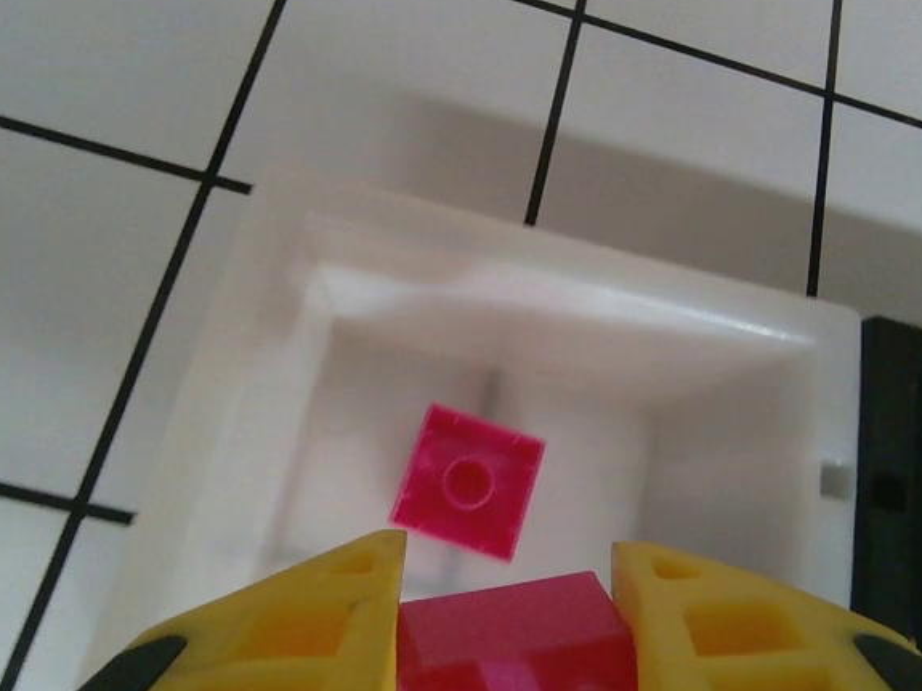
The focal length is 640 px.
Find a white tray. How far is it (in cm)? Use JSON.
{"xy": [687, 395], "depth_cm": 16.5}
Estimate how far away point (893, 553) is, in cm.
11.4
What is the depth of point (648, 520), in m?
0.178
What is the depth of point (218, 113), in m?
0.199
